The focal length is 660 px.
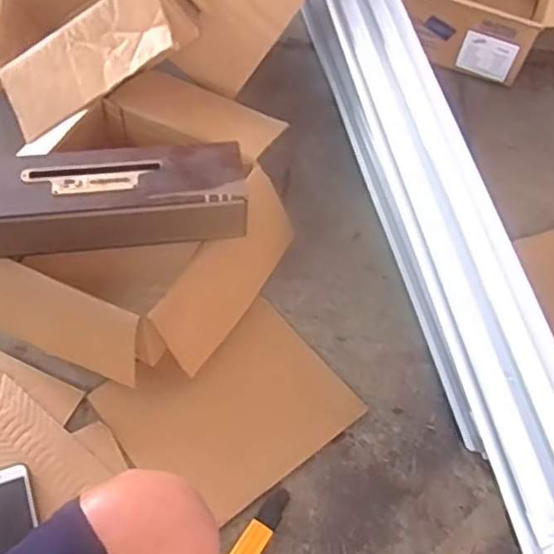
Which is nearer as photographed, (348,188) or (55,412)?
(55,412)

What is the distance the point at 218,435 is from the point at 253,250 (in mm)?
265

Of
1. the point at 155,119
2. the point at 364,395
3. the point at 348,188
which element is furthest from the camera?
the point at 348,188

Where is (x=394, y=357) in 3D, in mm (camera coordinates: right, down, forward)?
(172, 119, 967)

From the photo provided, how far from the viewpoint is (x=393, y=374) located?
3.117ft

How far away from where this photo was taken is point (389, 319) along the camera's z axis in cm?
99.8

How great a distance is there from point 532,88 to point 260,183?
690 mm

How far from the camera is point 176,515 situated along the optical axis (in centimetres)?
41.9

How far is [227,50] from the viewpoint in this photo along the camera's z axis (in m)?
1.14

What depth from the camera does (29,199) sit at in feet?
2.66

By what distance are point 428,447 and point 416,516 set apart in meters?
0.10

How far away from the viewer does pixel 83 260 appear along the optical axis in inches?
36.67

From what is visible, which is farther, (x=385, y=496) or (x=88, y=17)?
(x=88, y=17)

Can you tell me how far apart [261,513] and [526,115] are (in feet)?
3.04

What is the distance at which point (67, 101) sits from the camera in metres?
1.01

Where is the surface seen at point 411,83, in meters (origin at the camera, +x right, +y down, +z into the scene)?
(0.206, -0.296, 1.027)

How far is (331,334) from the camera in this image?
98.0cm

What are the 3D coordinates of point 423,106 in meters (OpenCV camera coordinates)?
(0.220, -0.256, 1.005)

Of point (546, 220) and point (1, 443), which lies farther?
point (546, 220)

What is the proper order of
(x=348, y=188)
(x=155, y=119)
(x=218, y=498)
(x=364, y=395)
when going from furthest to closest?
(x=348, y=188) → (x=155, y=119) → (x=364, y=395) → (x=218, y=498)

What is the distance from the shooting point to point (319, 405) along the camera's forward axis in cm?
88.7

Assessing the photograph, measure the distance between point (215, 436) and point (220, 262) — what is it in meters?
0.24

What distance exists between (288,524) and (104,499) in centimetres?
45.3
